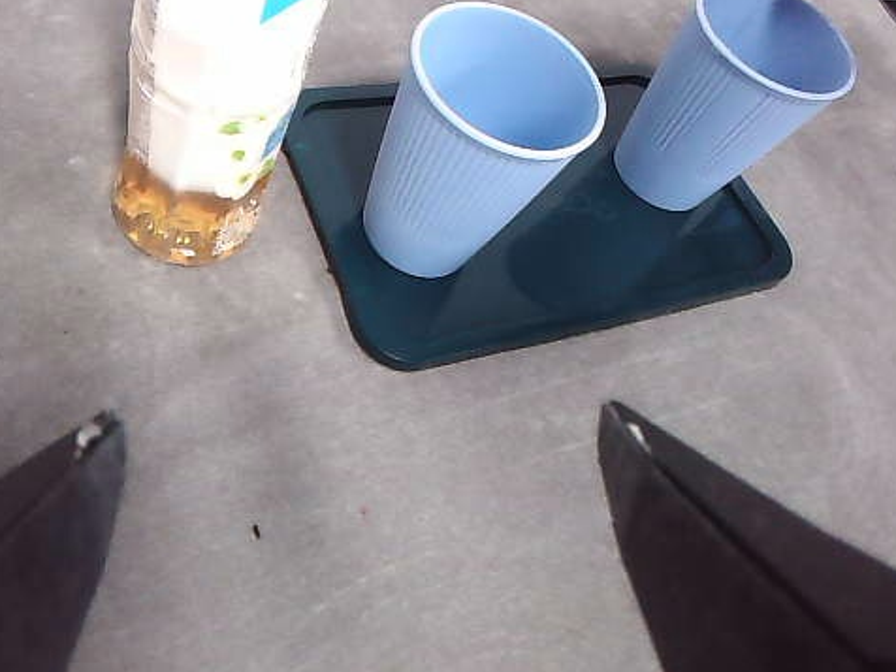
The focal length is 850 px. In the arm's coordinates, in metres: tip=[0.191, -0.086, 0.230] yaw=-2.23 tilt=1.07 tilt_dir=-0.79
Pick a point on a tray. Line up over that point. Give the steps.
Tray: pixel (576, 285)
Where the gripper would land: below the image
Gap right in the image ≈ 0.158 m
Gap up in the image ≈ 0.197 m
Image right, in the arm's axes = (cos(yaw), sin(yaw)) = (cos(-2.23), sin(-2.23)) = (-0.612, -0.790)
Image up, in the arm's axes = (-sin(yaw), cos(yaw)) = (0.790, -0.612)
Move = gap right · image right + gap up · image up = 0.158 · (-0.612, -0.790) + 0.197 · (0.790, -0.612) = (0.059, -0.245) m
Target = tip + move = (0.191, -0.086) + (0.059, -0.245) = (0.250, -0.331) m
Length of the move = √(0.059² + (-0.245)²) = 0.252 m
Lined up before moving (within 0.02 m)? 0.252 ≥ 0.02, so no
